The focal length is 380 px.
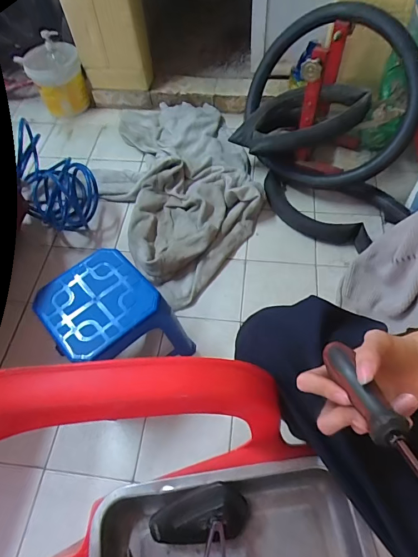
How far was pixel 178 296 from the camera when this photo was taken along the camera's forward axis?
3.440 ft

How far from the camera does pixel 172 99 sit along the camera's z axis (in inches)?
61.55

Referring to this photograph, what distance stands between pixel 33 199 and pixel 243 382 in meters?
1.184

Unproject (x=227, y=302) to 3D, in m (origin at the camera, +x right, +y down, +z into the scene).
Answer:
(0.049, 0.066, 1.040)

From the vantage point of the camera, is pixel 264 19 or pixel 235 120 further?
pixel 264 19

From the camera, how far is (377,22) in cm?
106.0

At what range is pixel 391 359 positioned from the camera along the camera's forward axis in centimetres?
34.0

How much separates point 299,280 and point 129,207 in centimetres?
60.1

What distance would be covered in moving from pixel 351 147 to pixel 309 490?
4.073 ft

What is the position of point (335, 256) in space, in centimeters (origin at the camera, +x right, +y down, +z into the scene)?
(37.5, -6.5, 112.8)

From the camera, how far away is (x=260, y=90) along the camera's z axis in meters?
1.278

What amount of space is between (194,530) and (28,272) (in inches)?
37.65

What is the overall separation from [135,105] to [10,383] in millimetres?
1526

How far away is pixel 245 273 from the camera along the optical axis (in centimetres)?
107.7

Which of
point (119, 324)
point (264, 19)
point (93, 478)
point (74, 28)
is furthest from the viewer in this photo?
point (264, 19)

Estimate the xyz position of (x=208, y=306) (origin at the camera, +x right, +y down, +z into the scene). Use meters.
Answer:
(-0.002, 0.075, 1.040)

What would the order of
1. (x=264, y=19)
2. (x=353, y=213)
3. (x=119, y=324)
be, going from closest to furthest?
(x=119, y=324) → (x=353, y=213) → (x=264, y=19)

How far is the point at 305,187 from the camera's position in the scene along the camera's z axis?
1228 mm

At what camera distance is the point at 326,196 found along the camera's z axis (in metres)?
1.227

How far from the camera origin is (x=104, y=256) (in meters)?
0.843

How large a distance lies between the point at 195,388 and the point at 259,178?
103.9cm

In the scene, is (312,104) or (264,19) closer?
(312,104)

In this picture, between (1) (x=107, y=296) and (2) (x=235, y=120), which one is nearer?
(1) (x=107, y=296)
